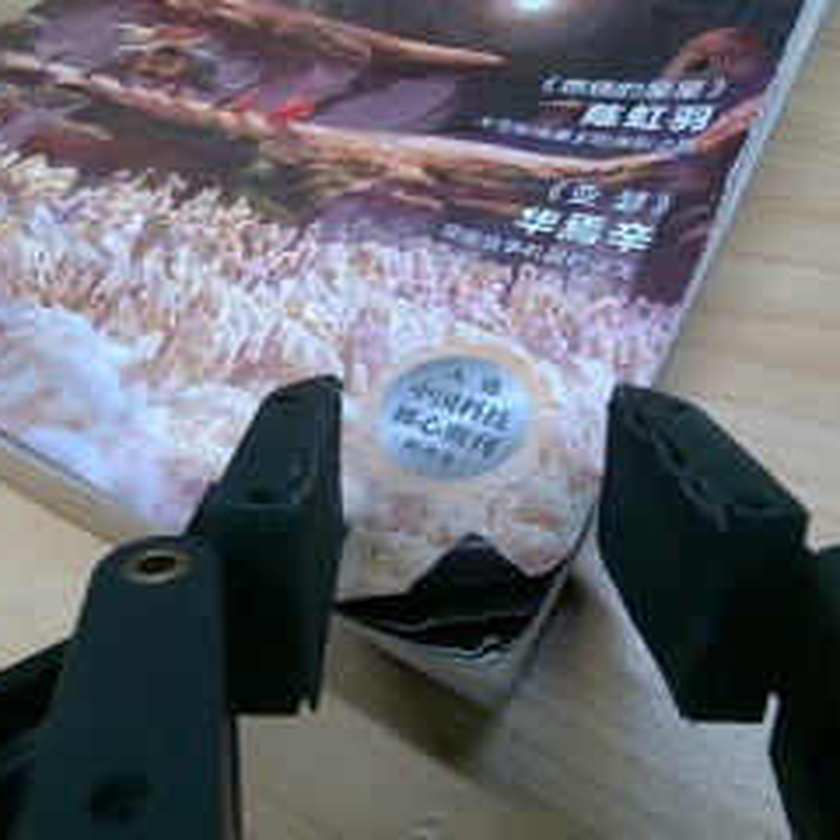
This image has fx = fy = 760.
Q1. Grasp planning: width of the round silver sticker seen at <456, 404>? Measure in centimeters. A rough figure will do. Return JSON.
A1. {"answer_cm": 2}

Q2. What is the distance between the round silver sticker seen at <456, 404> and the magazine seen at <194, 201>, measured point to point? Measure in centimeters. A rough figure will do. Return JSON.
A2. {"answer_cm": 8}

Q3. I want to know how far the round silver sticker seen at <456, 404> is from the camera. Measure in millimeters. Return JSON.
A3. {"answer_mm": 105}

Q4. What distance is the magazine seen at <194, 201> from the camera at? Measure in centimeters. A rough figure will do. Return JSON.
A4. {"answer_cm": 15}

